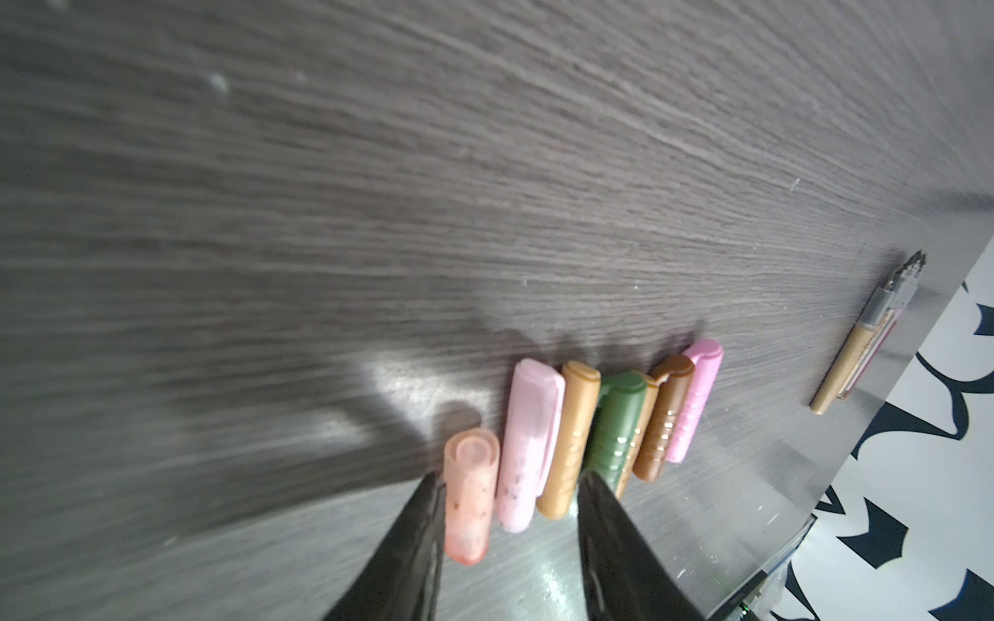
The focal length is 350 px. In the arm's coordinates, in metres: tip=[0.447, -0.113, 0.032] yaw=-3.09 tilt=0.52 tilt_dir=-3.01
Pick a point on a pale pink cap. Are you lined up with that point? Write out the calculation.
Pale pink cap: pixel (471, 447)
Where the gripper would land: (496, 480)
Gap right in the picture ≈ -0.005 m
Gap up in the picture ≈ 0.009 m
Picture right, in the arm's axes = (cos(yaw), sin(yaw)) = (cos(-3.09), sin(-3.09)) = (-0.999, -0.052)
Picture up, in the arm's axes = (-sin(yaw), cos(yaw)) = (0.052, -0.999)
Move = gap right × picture right + gap up × picture up = -0.005 × (-0.999, -0.052) + 0.009 × (0.052, -0.999) = (0.005, -0.009) m
Goal = tip + move = (0.447, -0.113) + (0.005, -0.009) = (0.452, -0.122) m
Distance to move = √(0.005² + (-0.009)²) = 0.010 m
Lined up (within 0.02 m)? 0.010 < 0.02, so yes
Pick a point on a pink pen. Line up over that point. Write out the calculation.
Pink pen: pixel (529, 432)
Where the gripper would land: (496, 480)
Gap right in the picture ≈ 0.013 m
Gap up in the picture ≈ 0.010 m
Picture right, in the arm's axes = (cos(yaw), sin(yaw)) = (cos(-3.09), sin(-3.09)) = (-0.999, -0.052)
Picture up, in the arm's axes = (-sin(yaw), cos(yaw)) = (0.052, -0.999)
Move = gap right × picture right + gap up × picture up = 0.013 × (-0.999, -0.052) + 0.010 × (0.052, -0.999) = (-0.012, -0.011) m
Goal = tip + move = (0.447, -0.113) + (-0.012, -0.011) = (0.435, -0.124) m
Distance to move = √((-0.012)² + (-0.011)²) = 0.016 m
Already lined up (within 0.02 m)? 0.016 < 0.02, so yes
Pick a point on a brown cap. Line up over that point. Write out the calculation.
Brown cap: pixel (674, 373)
Where the gripper would land: (496, 480)
Gap right in the picture ≈ 0.081 m
Gap up in the picture ≈ 0.003 m
Picture right, in the arm's axes = (cos(yaw), sin(yaw)) = (cos(-3.09), sin(-3.09)) = (-0.999, -0.052)
Picture up, in the arm's axes = (-sin(yaw), cos(yaw)) = (0.052, -0.999)
Move = gap right × picture right + gap up × picture up = 0.081 × (-0.999, -0.052) + 0.003 × (0.052, -0.999) = (-0.081, -0.007) m
Goal = tip + move = (0.447, -0.113) + (-0.081, -0.007) = (0.366, -0.120) m
Distance to move = √((-0.081)² + (-0.007)²) = 0.081 m
Already lined up (within 0.02 m)? 0.081 ≥ 0.02, so no
